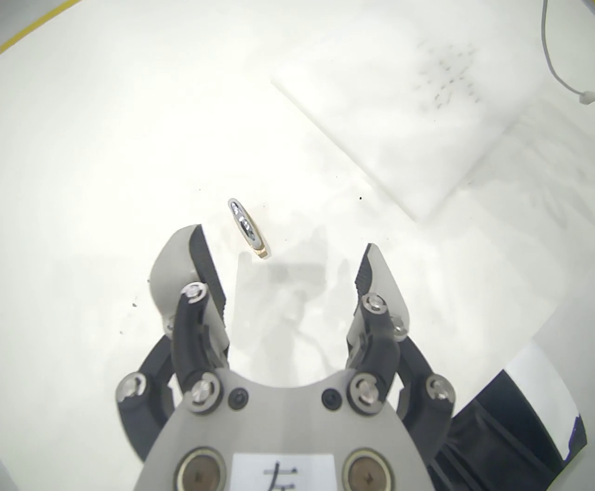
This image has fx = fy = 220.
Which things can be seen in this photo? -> The photo shows a two-fingered gripper, a small shiny metallic object, a pale translucent sheet, a thin cable and a black item on a white surface.
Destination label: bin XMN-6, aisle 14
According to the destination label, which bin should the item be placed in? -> The item should be placed in bin XMN-6.
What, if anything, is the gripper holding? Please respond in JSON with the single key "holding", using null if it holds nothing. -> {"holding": null}
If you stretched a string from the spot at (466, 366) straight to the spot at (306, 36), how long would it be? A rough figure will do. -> Just about 362 millimetres.
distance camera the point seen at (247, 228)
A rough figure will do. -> Estimated at 138 millimetres.
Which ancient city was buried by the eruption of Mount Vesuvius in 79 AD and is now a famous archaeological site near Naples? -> The city was Pompeii.
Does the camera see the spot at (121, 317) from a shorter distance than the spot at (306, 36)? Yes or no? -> yes
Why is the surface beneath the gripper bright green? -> The surface beneath the gripper is not green; it is white.
